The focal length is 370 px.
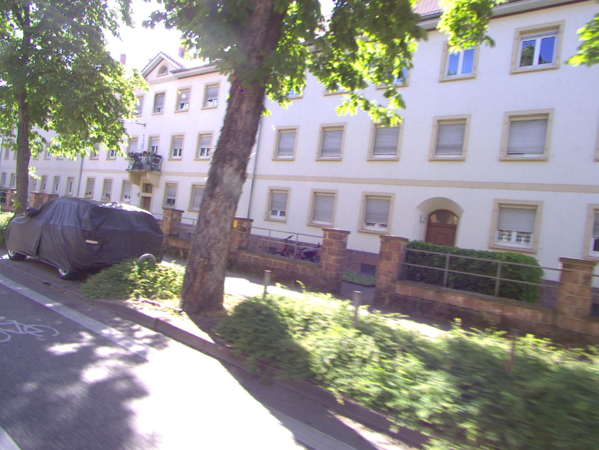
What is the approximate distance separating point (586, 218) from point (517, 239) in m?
2.06

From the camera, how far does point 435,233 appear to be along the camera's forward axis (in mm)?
14597

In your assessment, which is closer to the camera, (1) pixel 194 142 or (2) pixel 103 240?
(2) pixel 103 240

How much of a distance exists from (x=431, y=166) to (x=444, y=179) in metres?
0.74

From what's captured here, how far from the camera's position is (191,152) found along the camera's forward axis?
23.3m

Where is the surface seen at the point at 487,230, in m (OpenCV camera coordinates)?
(6.70, 0.20, 12.80)

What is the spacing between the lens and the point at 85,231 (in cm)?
753

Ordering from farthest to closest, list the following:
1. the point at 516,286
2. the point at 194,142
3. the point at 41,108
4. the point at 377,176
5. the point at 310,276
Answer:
1. the point at 194,142
2. the point at 377,176
3. the point at 41,108
4. the point at 310,276
5. the point at 516,286

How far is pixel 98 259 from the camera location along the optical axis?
24.7 ft

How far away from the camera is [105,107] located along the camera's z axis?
1143 cm

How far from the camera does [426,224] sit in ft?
48.2

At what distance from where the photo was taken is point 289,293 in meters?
8.82

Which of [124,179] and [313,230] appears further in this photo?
[124,179]

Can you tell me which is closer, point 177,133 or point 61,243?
point 61,243

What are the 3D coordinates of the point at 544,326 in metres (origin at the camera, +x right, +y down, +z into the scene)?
(4.54, 1.80, 6.56)

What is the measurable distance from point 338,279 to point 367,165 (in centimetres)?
773

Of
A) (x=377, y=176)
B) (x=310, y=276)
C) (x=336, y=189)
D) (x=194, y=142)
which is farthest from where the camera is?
(x=194, y=142)

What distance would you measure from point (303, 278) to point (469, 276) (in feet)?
13.6

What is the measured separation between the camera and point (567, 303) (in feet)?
21.2

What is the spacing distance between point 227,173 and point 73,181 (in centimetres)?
3226

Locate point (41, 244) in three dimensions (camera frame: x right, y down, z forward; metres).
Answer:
(-5.61, 0.41, 8.40)

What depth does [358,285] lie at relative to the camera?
11918 mm

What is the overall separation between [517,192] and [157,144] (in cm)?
2220
